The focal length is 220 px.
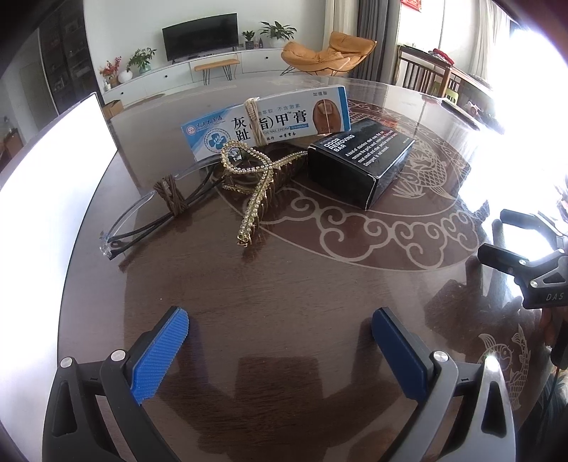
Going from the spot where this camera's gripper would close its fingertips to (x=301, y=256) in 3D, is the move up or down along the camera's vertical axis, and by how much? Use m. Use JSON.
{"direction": "up", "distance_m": 0.029}

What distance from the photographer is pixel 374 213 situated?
0.17 m

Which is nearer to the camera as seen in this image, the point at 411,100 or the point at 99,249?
the point at 99,249

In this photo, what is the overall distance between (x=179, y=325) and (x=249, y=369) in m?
0.05

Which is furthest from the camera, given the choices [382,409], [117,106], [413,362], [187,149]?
[117,106]

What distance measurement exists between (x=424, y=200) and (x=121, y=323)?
0.28 m

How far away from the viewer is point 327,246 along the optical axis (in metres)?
0.15

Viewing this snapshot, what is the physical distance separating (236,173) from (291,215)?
0.179ft

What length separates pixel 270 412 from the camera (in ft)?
0.31

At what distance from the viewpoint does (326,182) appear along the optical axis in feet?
0.59

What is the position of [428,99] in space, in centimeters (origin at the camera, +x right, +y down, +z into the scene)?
(46.4, -45.2, 43.3)

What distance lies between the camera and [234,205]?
0.576 feet

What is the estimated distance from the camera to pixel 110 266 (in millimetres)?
144

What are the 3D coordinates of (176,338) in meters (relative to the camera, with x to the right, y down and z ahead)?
(-0.054, 0.049, 0.100)

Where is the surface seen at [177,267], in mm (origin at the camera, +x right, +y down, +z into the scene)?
(-71, 15, 143)

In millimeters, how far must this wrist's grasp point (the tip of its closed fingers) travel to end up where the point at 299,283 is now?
20

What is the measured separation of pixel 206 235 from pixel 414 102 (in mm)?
559

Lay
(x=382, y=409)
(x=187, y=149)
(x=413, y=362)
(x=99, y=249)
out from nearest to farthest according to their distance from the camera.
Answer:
1. (x=413, y=362)
2. (x=382, y=409)
3. (x=99, y=249)
4. (x=187, y=149)

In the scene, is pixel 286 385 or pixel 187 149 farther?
pixel 187 149

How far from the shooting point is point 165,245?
0.15m

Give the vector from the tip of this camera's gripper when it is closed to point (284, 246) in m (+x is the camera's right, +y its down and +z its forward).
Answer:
(0.005, -0.035, 0.022)

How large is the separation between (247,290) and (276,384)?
0.197 feet

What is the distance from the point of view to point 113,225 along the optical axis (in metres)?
0.16

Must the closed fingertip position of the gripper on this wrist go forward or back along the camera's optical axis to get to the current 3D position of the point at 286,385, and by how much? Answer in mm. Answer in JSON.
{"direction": "back", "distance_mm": 28}

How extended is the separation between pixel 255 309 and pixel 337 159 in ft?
0.42

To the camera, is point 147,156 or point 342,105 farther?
point 147,156

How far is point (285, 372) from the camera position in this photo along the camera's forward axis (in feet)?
0.35
